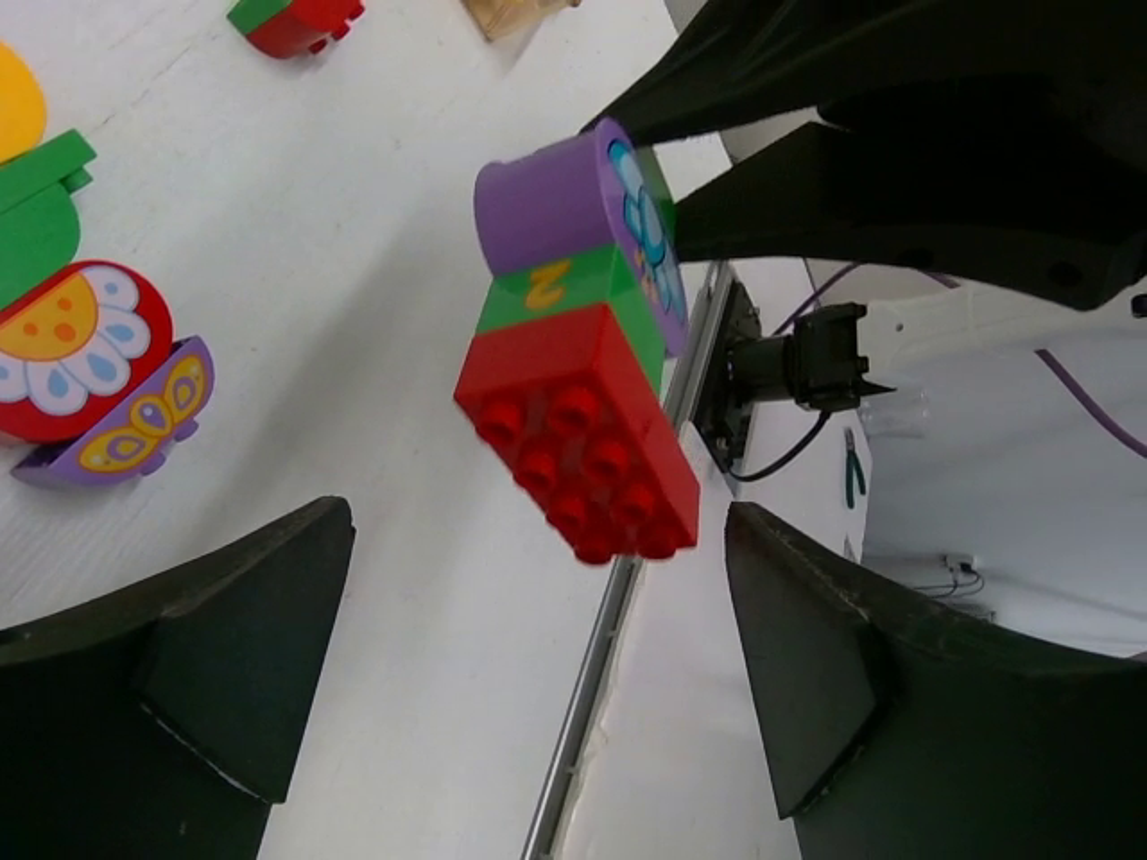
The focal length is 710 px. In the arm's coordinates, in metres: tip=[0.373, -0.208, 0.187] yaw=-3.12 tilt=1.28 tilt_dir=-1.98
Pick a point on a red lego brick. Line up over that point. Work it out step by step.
Red lego brick: at (556, 393)
Spot straight below the gripper: (148, 530)
Gap right in the image ≈ -0.015 m (measured in the arm's xy plane; from this camera angle, the point appears right of the landing spot)
Gap up in the image ≈ 0.021 m
Image right, in the arm's axes = (cos(yaw), sin(yaw)) = (cos(-3.12), sin(-3.12)) = (-1.000, -0.022)
Image up, in the arm's axes = (-sin(yaw), cos(yaw)) = (0.022, -1.000)
Move = gap right · image right + gap up · image up = -0.015 · (-1.000, -0.022) + 0.021 · (0.022, -1.000) = (0.015, -0.021) m
New position = tip + move = (0.373, -0.208) + (0.015, -0.021) = (0.388, -0.229) m
Length of the move = √(0.015² + (-0.021)²) = 0.026 m
Lined up before the move (within 0.02 m)? 0.026 ≥ 0.02, so no
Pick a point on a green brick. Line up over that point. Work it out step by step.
Green brick: at (595, 276)
Spot straight below the gripper: (148, 530)
Gap right in the image ≈ -0.003 m
Gap up in the image ≈ 0.047 m
Image right, in the arm's axes = (cos(yaw), sin(yaw)) = (cos(-3.12), sin(-3.12)) = (-1.000, -0.022)
Image up, in the arm's axes = (-sin(yaw), cos(yaw)) = (0.022, -1.000)
Move = gap right · image right + gap up · image up = -0.003 · (-1.000, -0.022) + 0.047 · (0.022, -1.000) = (0.004, -0.047) m
New position = tip + move = (0.373, -0.208) + (0.004, -0.047) = (0.377, -0.255) m
Length of the move = √(0.004² + (-0.047)²) = 0.047 m
Lined up before the move (within 0.02 m)? 0.047 ≥ 0.02, so no
